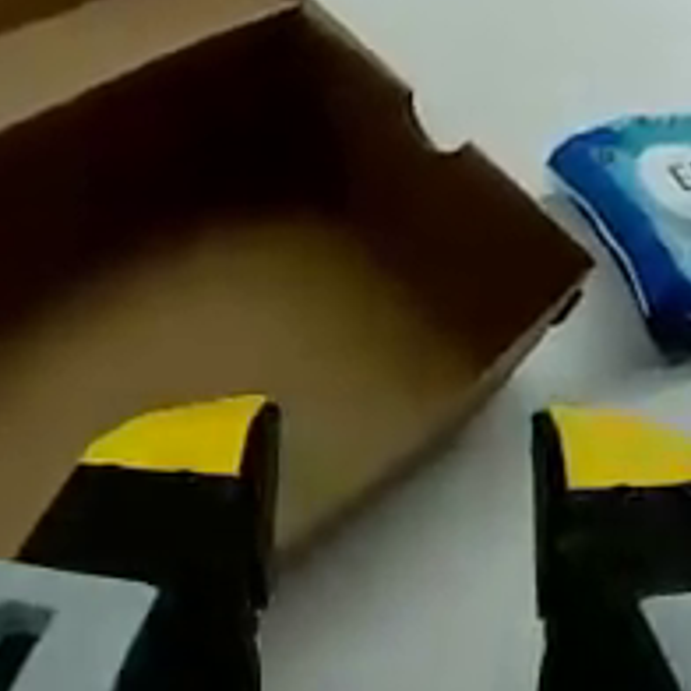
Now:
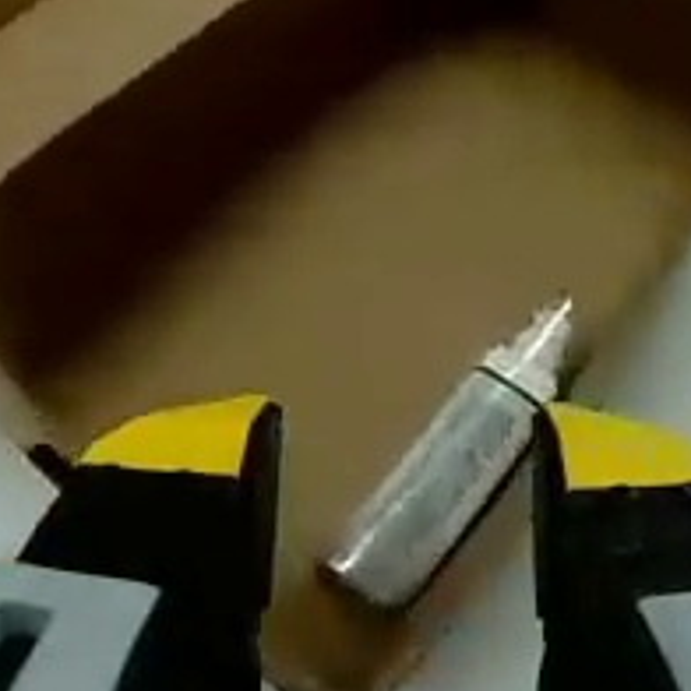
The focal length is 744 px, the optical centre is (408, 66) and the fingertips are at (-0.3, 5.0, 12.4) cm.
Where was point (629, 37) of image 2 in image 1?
[418, 249]
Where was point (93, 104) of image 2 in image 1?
out of view
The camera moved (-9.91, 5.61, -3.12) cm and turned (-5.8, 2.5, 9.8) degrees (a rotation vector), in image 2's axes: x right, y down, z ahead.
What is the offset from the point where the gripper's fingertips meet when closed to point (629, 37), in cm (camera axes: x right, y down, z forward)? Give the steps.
Same point in image 1: (418, 249)
Lens distortion: small
With the camera's turn undone = (418, 249) rotated by (5.8, -2.5, -9.8) degrees = (410, 170)
Disparity in x = 410 − 629 = -219 px
Pixels from centre = 410 − 408 = 2 px
Depth = (focal length × move right − pixels from centre × move ahead) ÷ disparity = (744 × (-9.91) − 2 × (-3.12)) ÷ (-219) = (-7373.04 − (-6.24)) ÷ (-219) = -7366.8 ÷ (-219) = 33.6 cm
Right of the camera ≈ 10.3 cm
Down from the camera ≈ -1.4 cm
Offset = (right, down, depth) − fingertips = (10.3, -1.4, 33.6) − (-0.3, 5.0, 12.4) = (10.6, -6.4, 21.2) cm
Is that point where the fingertips would close? no
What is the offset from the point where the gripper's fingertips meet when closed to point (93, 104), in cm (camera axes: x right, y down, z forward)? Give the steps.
Same point in image 1: out of view, so can't triangulate
Depth ≈ 19.8 cm
Right of the camera ≈ -9.0 cm
Down from the camera ≈ 1.1 cm
Offset = (right, down, depth) − fingertips = (-9.0, 1.1, 19.8) − (-0.3, 5.0, 12.4) = (-8.7, -3.9, 7.4) cm
Is that point where the fingertips would close? no
